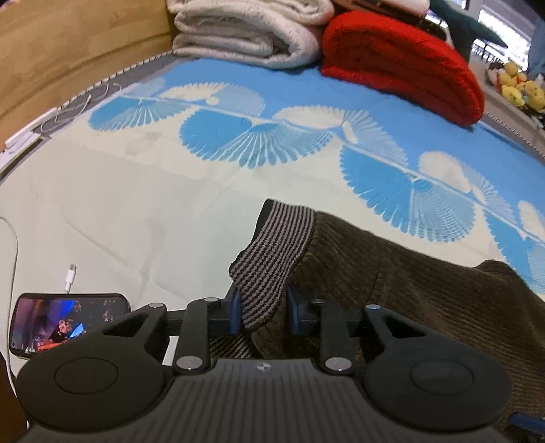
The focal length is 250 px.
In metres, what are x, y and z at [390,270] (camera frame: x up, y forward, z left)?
(-0.038, 0.204, -0.110)

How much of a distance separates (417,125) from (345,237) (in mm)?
527

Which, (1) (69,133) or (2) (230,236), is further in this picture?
(1) (69,133)

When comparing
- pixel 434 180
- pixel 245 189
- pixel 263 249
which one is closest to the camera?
pixel 263 249

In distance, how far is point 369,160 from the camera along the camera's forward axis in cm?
38.3

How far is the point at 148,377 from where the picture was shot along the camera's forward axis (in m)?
0.051

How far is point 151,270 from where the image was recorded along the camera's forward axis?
235 mm

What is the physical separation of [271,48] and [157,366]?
81.9 centimetres

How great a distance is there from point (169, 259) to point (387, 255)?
0.213 metres

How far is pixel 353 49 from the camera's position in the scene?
0.573 m

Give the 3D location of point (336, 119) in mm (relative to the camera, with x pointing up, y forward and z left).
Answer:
(218, 464, -143)

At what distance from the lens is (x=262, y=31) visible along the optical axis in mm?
606

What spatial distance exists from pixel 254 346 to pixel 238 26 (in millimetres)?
864

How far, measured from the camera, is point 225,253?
254mm

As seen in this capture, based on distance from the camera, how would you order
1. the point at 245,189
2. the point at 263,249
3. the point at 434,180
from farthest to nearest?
the point at 434,180, the point at 245,189, the point at 263,249

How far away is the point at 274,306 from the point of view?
147 mm

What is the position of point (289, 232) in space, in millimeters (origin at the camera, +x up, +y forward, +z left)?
(-3, 179, -17)

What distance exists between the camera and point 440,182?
374 millimetres

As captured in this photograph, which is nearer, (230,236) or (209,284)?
(209,284)

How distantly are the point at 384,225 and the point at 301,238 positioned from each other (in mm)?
171

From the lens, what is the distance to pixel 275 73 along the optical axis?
0.651 meters

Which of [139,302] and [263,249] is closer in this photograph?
[263,249]

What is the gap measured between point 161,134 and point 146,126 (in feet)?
0.184
